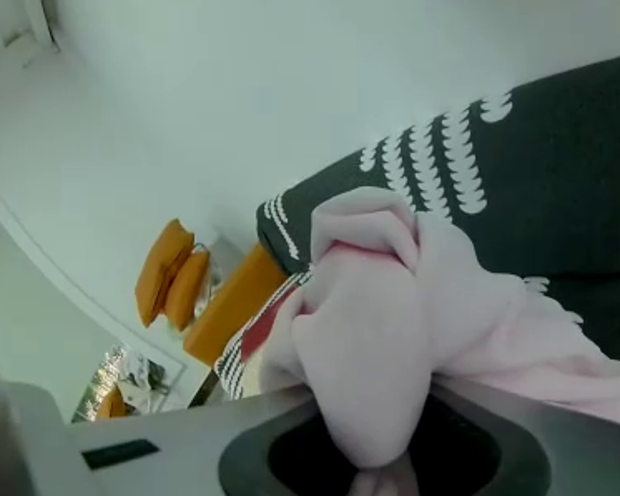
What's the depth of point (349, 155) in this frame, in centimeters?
54.6

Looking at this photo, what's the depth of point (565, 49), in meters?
0.147

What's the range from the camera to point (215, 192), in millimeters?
1291

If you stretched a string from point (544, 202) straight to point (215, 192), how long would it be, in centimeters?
133.6

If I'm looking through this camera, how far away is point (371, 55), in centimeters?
34.6

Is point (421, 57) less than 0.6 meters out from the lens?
yes

